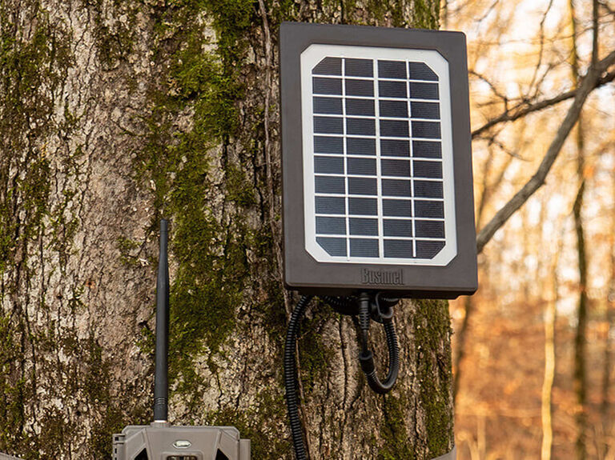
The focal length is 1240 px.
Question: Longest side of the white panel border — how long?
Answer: ~18.7 cm

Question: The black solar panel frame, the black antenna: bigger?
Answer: the black solar panel frame

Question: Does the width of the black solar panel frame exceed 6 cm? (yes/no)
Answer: yes

